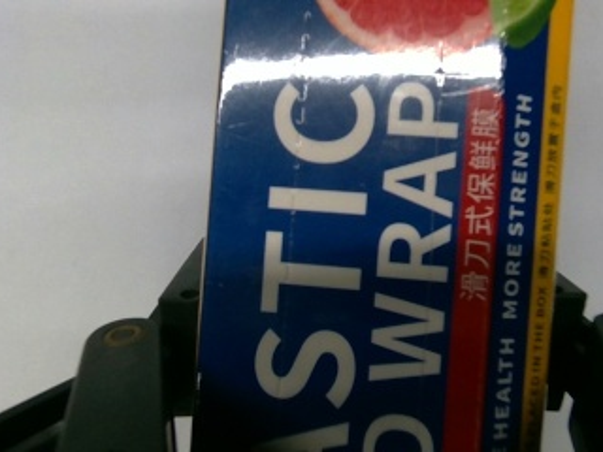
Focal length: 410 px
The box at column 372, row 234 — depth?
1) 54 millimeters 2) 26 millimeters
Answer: 1
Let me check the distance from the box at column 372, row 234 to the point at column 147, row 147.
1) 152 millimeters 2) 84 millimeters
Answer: 2
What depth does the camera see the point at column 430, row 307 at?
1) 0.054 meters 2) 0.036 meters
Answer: 1
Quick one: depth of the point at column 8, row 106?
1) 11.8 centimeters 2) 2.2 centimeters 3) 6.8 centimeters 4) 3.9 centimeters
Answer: 1
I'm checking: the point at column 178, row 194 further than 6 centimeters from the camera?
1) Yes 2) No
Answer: 1
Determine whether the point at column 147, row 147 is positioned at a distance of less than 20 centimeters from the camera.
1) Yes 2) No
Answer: 1
